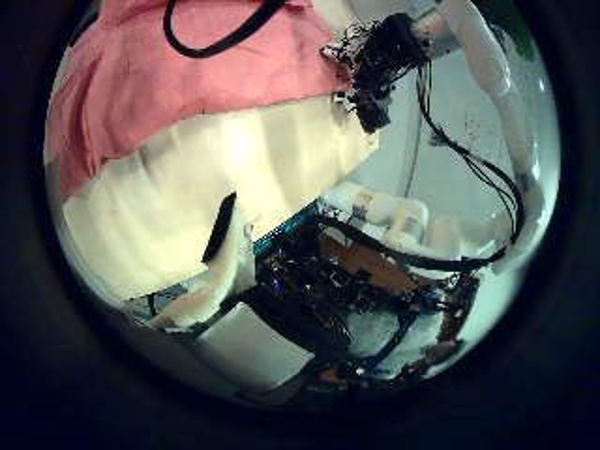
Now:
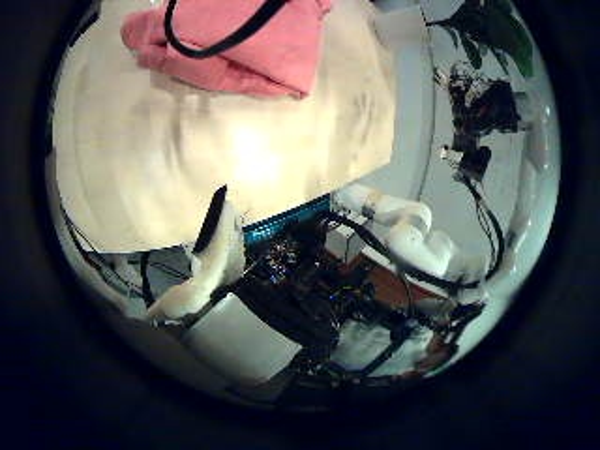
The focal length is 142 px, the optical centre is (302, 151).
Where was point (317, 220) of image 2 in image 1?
[309, 223]
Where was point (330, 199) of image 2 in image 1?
[319, 200]
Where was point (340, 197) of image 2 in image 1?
[329, 197]
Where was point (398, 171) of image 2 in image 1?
[387, 151]
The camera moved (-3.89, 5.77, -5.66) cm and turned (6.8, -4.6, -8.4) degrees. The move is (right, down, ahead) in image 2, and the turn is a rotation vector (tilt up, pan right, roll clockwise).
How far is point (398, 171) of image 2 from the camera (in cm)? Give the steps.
In image 1: (387, 151)
Lens distortion: too large to triangulate
Depth ≈ 104.0 cm
